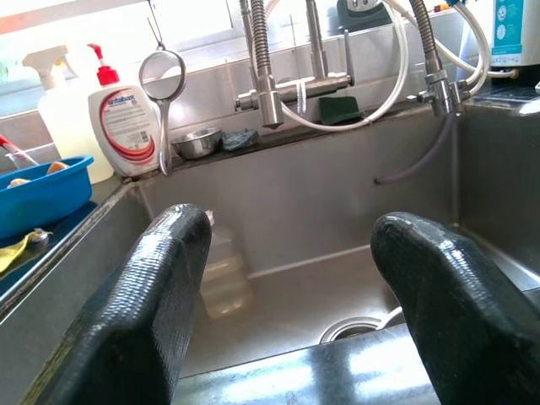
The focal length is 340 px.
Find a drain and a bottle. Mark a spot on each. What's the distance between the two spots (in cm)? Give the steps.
Drain: pixel (353, 326), depth ~ 45.8 cm
Bottle: pixel (124, 120), depth ~ 49.6 cm
Gap across the image ~ 43.7 cm
Depth gap = 49.6 - 45.8 = 3.8 cm
Straight-line distance = sqrt(gap across the image**2 + depth gap**2) = sqrt(43.7**2 + 3.8**2) = 43.9 cm
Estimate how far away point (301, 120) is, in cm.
50.4
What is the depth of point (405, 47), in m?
0.528
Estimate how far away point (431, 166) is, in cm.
56.9
